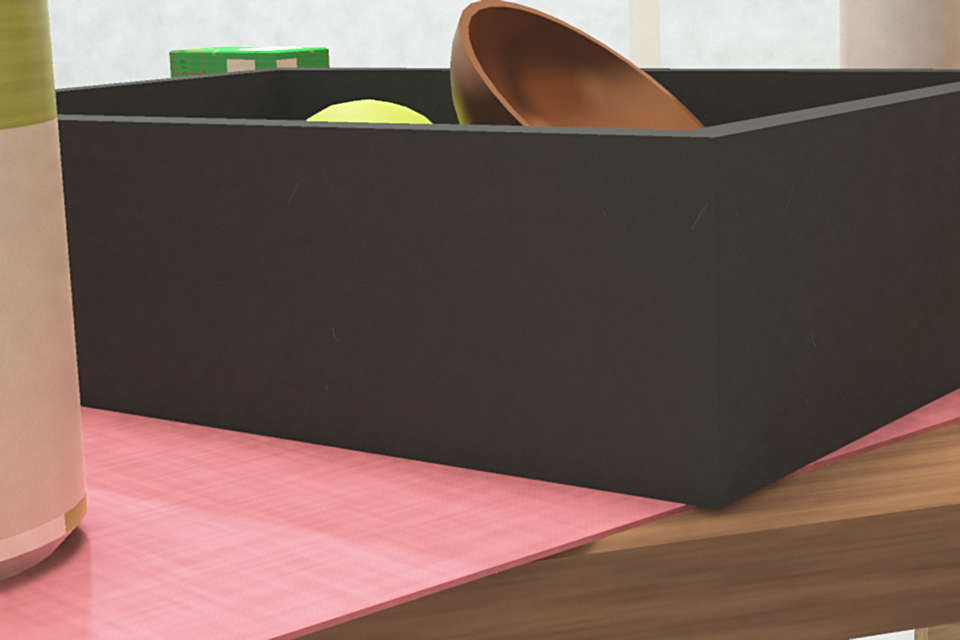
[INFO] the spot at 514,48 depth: 550 mm
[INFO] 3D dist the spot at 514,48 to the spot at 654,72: 57 mm
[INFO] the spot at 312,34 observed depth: 4126 mm
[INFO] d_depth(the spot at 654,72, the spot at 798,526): 210 mm
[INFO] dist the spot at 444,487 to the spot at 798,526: 76 mm
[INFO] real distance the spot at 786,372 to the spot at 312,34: 3811 mm
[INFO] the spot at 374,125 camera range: 420 mm
